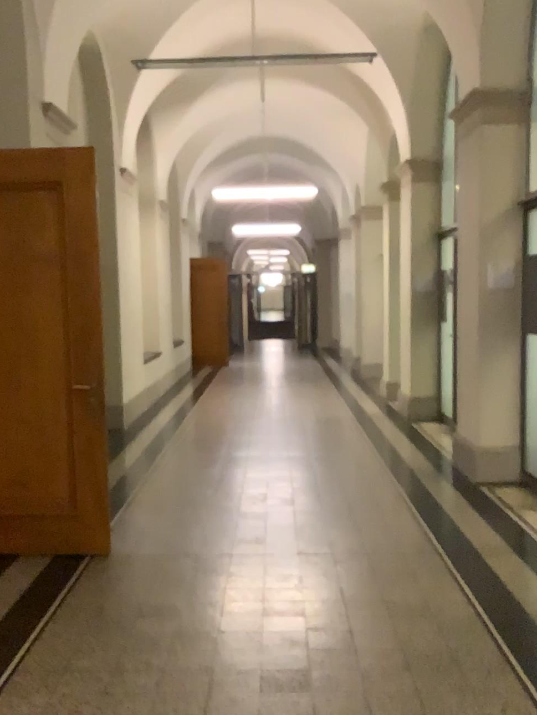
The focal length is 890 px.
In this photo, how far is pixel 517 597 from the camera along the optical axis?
437 centimetres

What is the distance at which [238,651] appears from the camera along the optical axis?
373 cm

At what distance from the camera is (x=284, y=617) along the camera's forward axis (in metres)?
4.10

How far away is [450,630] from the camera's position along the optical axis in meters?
3.95

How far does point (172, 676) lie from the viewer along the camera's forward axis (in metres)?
3.49

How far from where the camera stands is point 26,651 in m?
3.76
